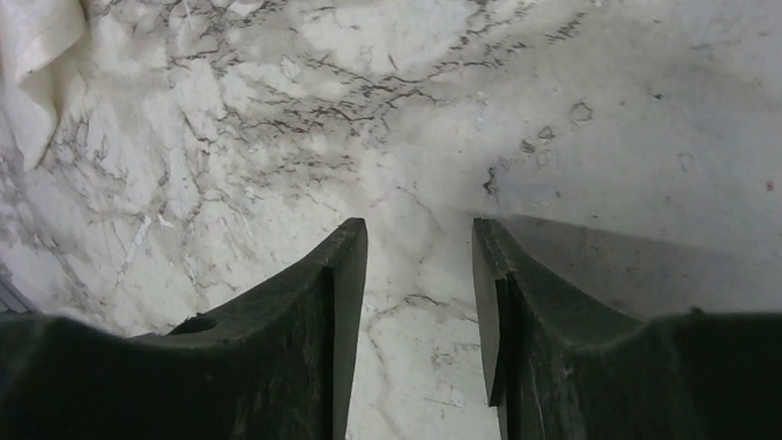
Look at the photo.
Give me the side offset to the cream-white towel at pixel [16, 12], measured from the fingertips. 235 millimeters left
How far must you still advance to be level with the cream-white towel? Approx. 170 millimeters
